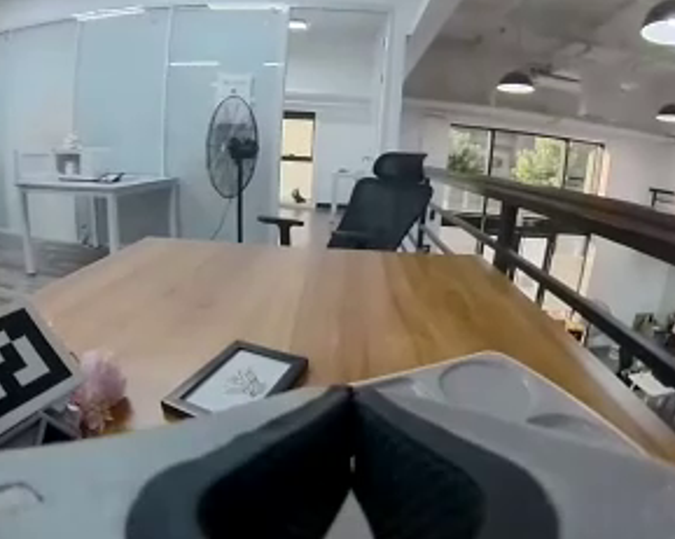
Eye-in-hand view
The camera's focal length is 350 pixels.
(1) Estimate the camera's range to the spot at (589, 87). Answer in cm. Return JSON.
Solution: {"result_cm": 427.4}
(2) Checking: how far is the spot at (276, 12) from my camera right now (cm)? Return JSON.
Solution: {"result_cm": 269.1}
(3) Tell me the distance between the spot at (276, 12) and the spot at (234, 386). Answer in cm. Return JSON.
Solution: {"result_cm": 340.2}
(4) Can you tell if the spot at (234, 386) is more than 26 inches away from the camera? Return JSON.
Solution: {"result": false}
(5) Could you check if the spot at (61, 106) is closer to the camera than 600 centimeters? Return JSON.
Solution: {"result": true}
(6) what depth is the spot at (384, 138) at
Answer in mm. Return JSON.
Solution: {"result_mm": 3004}
